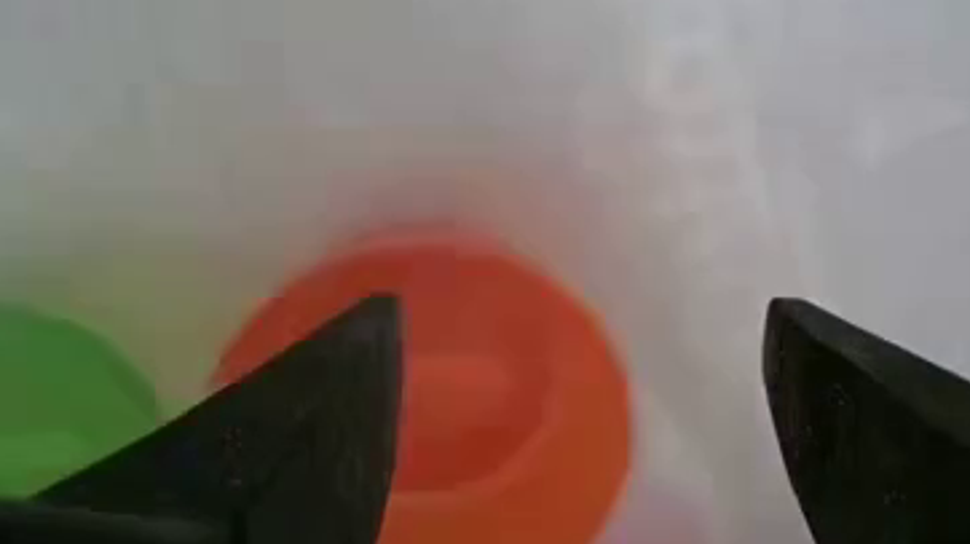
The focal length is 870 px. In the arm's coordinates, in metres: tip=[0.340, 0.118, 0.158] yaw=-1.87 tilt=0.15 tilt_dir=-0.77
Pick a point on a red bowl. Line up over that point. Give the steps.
Red bowl: at (448, 422)
Spot straight below the gripper: (504, 128)
Error right in the picture ≈ -0.018 m
Error up in the picture ≈ -0.100 m
Picture right, in the arm's axes = (cos(yaw), sin(yaw)) = (cos(-1.87), sin(-1.87)) = (-0.295, -0.956)
Picture up, in the arm's axes = (-sin(yaw), cos(yaw)) = (0.956, -0.295)
Move = error right × picture right + error up × picture up = -0.018 × (-0.295, -0.956) + (-0.100) × (0.956, -0.295) = (-0.090, 0.047) m
New position = tip + move = (0.340, 0.118) + (-0.090, 0.047) = (0.250, 0.165) m
Distance to move = √((-0.090)² + 0.047²) = 0.102 m
Lined up already (within 0.02 m)? 0.102 ≥ 0.02, so no
